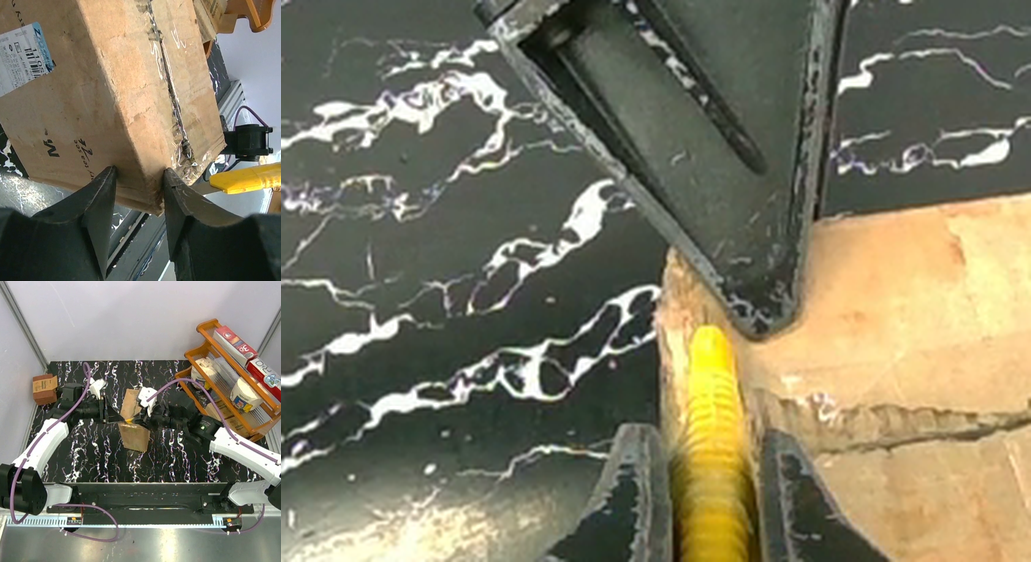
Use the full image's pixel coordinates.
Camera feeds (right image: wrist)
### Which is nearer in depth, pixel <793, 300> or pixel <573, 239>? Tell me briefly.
Pixel <793, 300>.

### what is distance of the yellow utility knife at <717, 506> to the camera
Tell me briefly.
It's roughly 12.6 cm from the lens.

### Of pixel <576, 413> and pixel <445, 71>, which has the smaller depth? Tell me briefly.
Pixel <576, 413>, by the look of it.

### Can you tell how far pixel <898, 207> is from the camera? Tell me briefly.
Roughly 47.9 cm.

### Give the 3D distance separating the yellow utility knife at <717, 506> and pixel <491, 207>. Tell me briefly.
Straight line: 36.3 cm.

